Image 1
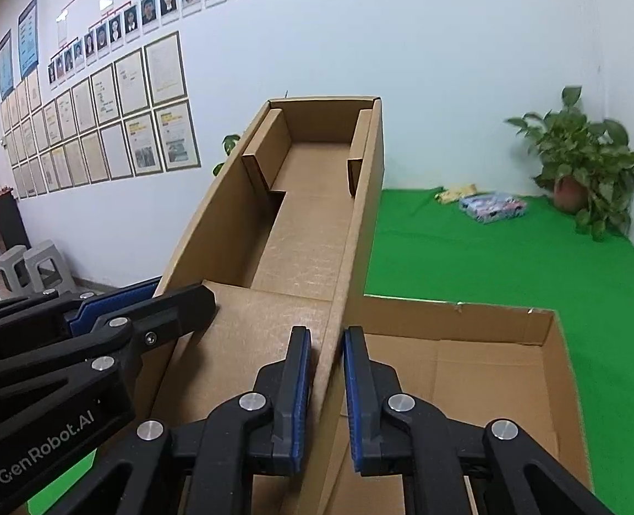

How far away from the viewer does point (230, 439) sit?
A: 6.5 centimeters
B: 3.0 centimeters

A

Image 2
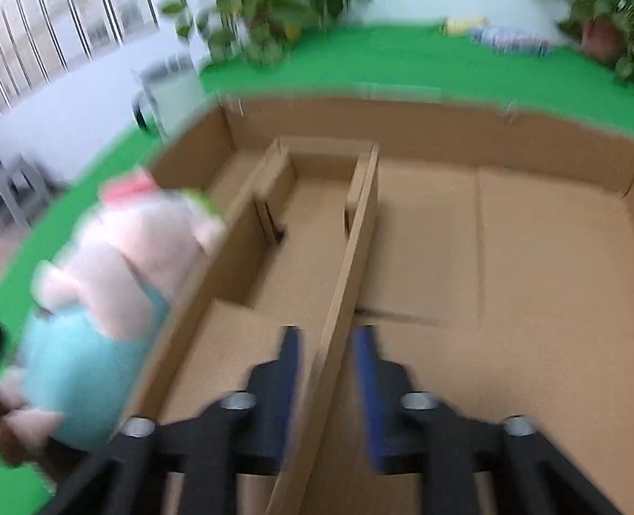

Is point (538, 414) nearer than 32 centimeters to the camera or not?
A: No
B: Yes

B

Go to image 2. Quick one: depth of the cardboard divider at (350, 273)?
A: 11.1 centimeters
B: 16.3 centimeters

B

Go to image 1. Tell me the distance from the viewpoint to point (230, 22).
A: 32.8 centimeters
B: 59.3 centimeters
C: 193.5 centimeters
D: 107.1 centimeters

D

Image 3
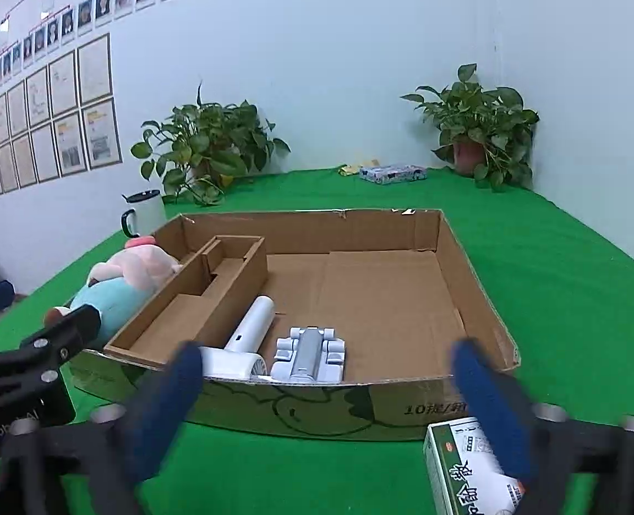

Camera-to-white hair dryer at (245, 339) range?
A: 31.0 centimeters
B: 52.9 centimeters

A

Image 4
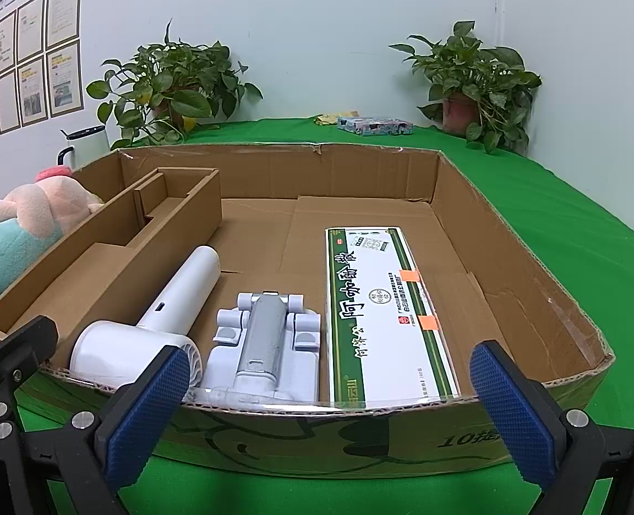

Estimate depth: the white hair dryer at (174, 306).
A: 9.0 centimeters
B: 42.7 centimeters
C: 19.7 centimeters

C

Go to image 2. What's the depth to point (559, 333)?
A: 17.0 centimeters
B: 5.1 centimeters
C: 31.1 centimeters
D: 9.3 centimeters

A

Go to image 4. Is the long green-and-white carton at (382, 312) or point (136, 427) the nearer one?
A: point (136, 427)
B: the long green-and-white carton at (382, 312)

A

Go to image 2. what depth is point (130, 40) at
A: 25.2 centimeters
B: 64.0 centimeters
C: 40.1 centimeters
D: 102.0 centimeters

D

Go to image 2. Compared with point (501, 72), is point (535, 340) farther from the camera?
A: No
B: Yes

A

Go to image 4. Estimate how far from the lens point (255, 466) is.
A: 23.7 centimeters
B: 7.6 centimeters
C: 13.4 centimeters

C

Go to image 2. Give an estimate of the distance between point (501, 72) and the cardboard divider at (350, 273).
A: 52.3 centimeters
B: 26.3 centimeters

A

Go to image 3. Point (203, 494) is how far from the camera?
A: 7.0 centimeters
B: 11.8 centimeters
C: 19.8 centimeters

C

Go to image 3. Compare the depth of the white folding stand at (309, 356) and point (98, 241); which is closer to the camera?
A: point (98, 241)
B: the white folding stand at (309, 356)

B

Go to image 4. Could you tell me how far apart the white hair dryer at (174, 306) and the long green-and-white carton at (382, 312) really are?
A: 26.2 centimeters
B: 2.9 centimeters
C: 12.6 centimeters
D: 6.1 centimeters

C

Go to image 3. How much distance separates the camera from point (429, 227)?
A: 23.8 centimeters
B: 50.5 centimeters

B

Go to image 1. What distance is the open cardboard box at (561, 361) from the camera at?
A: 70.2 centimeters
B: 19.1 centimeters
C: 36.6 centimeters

C

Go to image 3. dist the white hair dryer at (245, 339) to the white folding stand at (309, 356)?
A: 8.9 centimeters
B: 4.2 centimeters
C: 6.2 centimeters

C

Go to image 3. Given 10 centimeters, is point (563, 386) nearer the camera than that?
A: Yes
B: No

B

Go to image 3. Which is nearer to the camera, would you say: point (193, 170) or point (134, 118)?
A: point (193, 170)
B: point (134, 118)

A

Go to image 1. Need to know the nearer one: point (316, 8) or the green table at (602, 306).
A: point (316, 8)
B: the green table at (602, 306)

B

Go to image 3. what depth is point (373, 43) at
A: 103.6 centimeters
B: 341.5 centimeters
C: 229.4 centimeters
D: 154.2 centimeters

A

